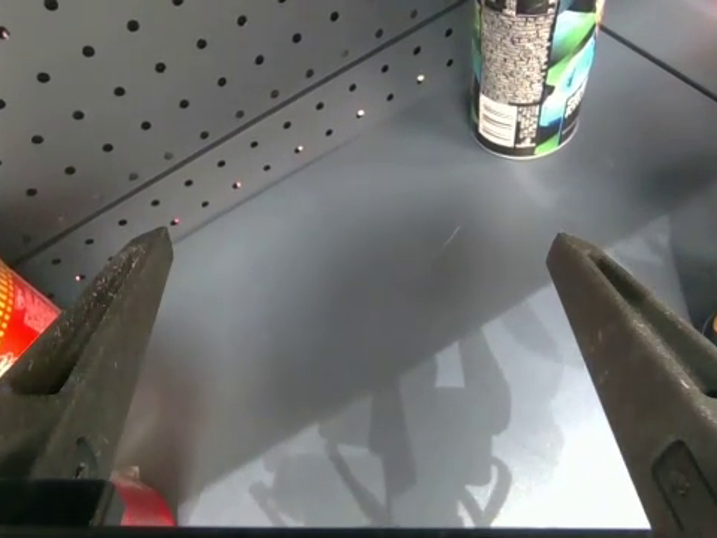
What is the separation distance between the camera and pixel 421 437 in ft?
0.765

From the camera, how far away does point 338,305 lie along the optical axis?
279mm

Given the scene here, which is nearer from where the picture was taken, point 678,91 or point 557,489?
point 557,489

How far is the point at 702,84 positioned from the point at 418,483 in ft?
0.973

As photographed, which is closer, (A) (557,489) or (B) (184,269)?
(A) (557,489)

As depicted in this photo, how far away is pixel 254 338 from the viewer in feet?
0.911

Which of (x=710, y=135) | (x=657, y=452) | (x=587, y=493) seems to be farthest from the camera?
(x=710, y=135)

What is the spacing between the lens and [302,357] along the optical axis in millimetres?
265

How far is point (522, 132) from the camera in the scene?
11.70 inches

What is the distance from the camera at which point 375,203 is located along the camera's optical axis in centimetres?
30.9

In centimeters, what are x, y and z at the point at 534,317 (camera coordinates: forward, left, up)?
(25.8, -8.8, -2.5)

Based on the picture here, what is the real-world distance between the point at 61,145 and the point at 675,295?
1.009ft

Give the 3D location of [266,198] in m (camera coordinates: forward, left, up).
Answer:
(0.321, 0.062, 0.047)

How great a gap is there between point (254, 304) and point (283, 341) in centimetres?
3.3

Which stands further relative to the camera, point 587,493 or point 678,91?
point 678,91

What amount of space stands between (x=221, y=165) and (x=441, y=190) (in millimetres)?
134

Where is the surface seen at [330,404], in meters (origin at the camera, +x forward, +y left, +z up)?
(0.247, 0.015, -0.069)

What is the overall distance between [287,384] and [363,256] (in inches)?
3.43

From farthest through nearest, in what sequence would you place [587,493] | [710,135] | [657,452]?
[710,135] → [587,493] → [657,452]

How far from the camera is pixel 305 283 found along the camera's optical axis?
29.0 centimetres

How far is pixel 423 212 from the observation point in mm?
300

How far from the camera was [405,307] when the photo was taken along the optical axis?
271 millimetres

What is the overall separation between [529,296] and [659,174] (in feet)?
0.359
